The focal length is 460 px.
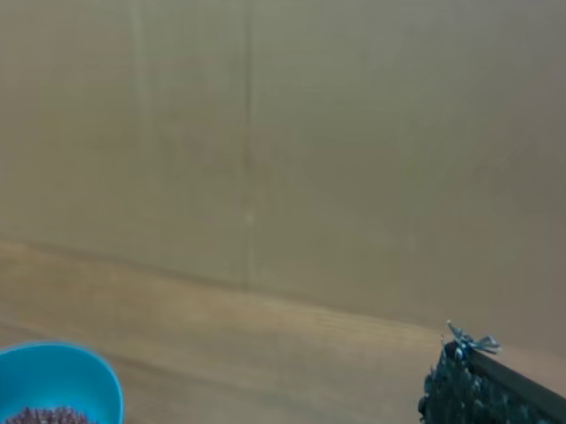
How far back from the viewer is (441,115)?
1.550 ft

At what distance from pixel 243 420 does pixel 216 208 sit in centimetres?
25.3

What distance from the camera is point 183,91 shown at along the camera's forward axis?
52.4 centimetres

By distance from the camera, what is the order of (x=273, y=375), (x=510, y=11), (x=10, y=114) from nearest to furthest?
1. (x=510, y=11)
2. (x=273, y=375)
3. (x=10, y=114)

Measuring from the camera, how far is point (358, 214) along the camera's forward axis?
1.777ft

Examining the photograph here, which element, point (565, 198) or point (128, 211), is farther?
point (128, 211)

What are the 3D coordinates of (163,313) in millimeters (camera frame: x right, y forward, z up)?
(-155, 578, -132)

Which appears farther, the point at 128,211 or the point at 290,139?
the point at 128,211

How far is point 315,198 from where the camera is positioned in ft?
1.787

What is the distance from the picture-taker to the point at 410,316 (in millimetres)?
585

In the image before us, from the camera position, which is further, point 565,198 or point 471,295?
point 471,295

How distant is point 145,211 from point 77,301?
15.3 cm

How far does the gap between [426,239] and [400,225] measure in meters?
0.031

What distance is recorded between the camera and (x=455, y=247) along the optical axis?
1.741 feet

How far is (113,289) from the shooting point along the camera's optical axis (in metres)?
0.617

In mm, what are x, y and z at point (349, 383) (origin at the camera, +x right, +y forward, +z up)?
(67, 500, -181)

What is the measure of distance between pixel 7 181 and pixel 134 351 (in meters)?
0.360

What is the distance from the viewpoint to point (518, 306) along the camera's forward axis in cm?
54.5

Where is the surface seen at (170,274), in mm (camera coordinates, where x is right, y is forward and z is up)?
(-165, 652, -91)

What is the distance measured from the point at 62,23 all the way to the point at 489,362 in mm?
590

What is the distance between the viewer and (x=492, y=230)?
0.513 meters

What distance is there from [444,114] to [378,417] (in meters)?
0.304

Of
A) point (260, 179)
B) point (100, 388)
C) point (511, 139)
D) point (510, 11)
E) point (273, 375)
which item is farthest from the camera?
point (260, 179)
